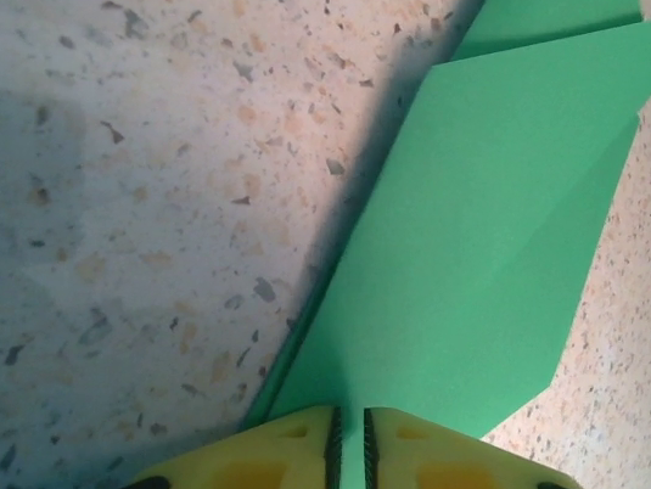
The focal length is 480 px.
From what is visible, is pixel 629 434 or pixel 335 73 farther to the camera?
pixel 629 434

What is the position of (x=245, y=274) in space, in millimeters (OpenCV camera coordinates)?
(-14, 5, 81)

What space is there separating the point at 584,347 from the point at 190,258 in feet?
0.469

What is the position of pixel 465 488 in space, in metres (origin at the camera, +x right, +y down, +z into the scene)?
(0.021, 0.036, 0.068)

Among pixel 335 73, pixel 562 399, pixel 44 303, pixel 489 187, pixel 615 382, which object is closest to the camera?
pixel 44 303

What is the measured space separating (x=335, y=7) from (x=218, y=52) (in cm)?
2.5

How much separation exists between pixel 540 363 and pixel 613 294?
0.052 metres

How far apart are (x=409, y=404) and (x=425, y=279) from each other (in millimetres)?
29

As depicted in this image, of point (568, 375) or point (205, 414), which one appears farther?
point (568, 375)

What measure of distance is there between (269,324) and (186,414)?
2.0cm

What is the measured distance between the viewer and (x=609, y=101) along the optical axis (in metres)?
0.139

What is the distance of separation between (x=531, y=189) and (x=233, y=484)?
0.324ft

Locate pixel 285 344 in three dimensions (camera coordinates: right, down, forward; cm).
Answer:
(-0.7, 1.8, 8.7)

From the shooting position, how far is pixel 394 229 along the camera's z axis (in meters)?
0.095

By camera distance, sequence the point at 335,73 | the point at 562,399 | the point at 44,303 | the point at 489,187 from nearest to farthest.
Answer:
the point at 44,303, the point at 335,73, the point at 489,187, the point at 562,399

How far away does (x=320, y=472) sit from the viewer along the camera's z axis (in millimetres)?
64

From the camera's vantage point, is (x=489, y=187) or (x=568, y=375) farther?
(x=568, y=375)

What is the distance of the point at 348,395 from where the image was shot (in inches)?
3.71

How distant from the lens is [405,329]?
0.101 metres

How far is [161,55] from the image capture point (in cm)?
7.0

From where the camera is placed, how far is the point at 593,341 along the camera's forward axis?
0.532 ft

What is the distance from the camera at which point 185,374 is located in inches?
3.02

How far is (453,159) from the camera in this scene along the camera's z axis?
101 mm
